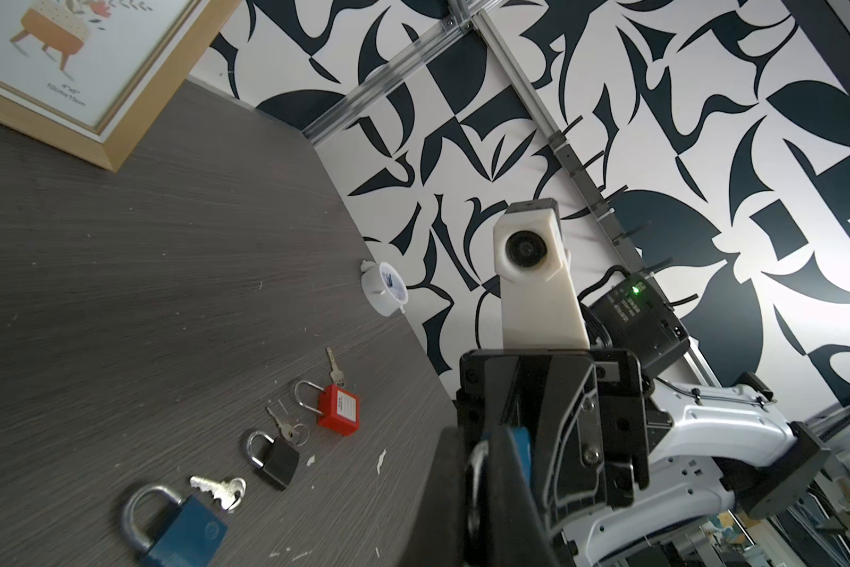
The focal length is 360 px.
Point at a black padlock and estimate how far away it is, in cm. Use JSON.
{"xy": [276, 467], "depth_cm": 30.8}
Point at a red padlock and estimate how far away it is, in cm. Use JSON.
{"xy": [337, 409], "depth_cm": 39.3}
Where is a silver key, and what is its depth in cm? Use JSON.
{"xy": [227, 491], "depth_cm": 27.1}
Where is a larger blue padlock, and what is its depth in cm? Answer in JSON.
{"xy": [177, 558], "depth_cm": 21.9}
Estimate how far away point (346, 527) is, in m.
0.35
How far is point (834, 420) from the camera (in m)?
0.65
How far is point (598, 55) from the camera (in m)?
0.73
